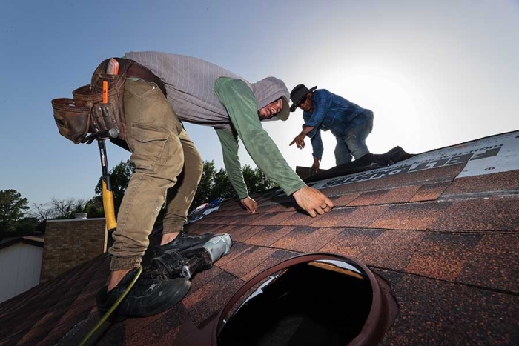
How far away does the tan cargo pants sit from the point where this was shot?
approximately 103.1 centimetres
I'd like to know the distance between the tool pouch located at 93,104 and the work boot located at 143,295.
approximately 79.3 centimetres
What depth does the camera see the work boot located at 143,295 at?
approximately 88.9 centimetres
Of point 299,284 and point 239,101, which lies nearer to the camera?
point 299,284
Are the camera and the tool pouch separated by more than 73 centimetres? (yes/no)
yes
Estimate depth: the man in gray hoodie located at 180,154.
approximately 112.2 centimetres
is the camera less than 200 centimetres away from point 77,129
(yes/no)
yes
How far does the camera sit from point 325,207?
approximately 116.2 centimetres
